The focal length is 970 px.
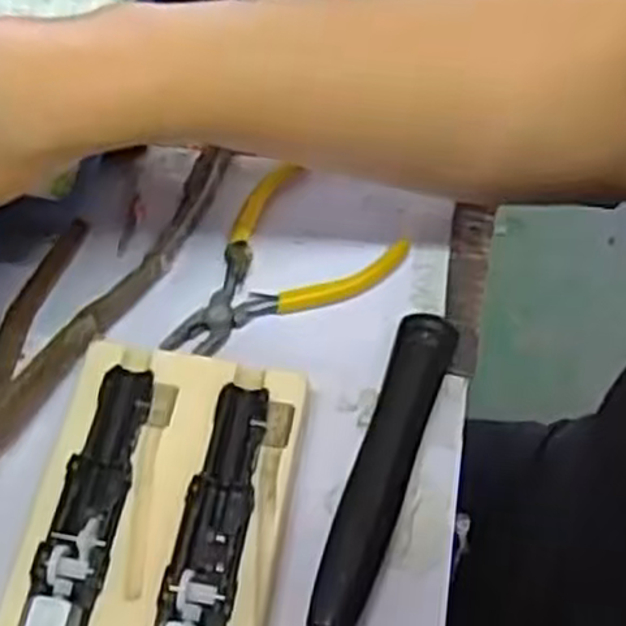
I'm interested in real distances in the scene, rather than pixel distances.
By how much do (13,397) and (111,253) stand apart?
89mm

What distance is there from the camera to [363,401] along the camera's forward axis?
1.276 feet

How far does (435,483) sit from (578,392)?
2.562 feet

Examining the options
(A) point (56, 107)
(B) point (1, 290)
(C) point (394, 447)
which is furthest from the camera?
(B) point (1, 290)

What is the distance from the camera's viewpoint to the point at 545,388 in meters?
1.12

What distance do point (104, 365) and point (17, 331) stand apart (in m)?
0.06

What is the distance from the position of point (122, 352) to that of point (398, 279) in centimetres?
12.3

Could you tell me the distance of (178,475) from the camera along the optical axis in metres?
0.35

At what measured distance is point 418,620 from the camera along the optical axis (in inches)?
13.28

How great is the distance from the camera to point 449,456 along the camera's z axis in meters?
0.38

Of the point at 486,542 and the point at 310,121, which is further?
the point at 486,542

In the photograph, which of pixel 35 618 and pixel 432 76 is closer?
pixel 35 618

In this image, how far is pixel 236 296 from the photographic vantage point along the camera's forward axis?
0.41 metres

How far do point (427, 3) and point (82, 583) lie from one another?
24.1 cm

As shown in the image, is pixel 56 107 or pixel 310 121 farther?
pixel 310 121

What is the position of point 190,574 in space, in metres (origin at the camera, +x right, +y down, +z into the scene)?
(-0.042, 0.090, 0.330)

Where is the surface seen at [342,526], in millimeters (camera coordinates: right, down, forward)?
(11, 80, 364)

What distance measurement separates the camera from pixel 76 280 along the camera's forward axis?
42.0cm

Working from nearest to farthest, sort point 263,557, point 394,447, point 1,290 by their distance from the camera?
point 263,557 < point 394,447 < point 1,290

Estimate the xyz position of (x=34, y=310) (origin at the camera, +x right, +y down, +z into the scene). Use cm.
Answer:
(-12.1, -0.1, 41.5)

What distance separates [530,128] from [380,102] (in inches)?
2.19

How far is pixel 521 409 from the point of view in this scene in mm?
1127

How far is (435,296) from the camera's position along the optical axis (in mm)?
415
